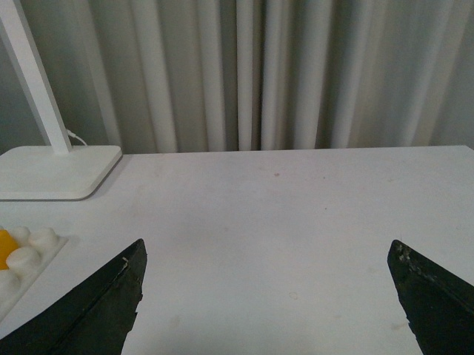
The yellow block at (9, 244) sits 30.2 cm from the camera.
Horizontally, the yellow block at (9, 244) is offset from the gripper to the left.
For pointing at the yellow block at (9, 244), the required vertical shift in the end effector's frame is down.
